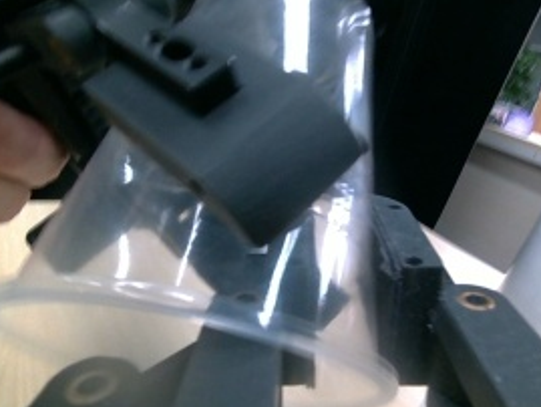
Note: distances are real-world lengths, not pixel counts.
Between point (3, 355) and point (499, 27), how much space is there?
139.7 centimetres

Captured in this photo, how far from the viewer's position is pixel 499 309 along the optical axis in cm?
6.7

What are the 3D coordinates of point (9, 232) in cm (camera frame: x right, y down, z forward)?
(-21.5, 2.4, 37.4)

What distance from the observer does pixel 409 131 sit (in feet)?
4.388

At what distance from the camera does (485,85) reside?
4.248 feet

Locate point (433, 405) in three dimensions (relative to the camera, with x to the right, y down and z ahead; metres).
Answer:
(0.028, 0.035, 0.074)

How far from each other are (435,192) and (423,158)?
14.0cm

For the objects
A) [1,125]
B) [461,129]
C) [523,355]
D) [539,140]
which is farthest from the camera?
[539,140]

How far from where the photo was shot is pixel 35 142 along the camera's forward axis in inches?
5.49

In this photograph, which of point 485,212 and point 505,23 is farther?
point 485,212

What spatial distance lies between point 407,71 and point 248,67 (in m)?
1.306

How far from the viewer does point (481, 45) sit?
1.239 m

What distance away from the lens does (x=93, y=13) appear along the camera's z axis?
76 millimetres

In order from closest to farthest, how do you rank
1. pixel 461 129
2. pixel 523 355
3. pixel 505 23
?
1. pixel 523 355
2. pixel 505 23
3. pixel 461 129

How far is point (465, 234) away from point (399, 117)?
2.865 ft

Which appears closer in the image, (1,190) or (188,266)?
(188,266)

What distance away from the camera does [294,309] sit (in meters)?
0.063

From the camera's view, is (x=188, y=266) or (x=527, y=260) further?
(x=527, y=260)

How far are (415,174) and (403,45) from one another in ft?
1.353

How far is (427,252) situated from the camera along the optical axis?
7.7 centimetres

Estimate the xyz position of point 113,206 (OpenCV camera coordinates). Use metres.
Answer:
(-0.029, 0.001, 0.084)

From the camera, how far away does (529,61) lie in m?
2.028

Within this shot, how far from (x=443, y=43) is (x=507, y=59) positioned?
22.0 centimetres
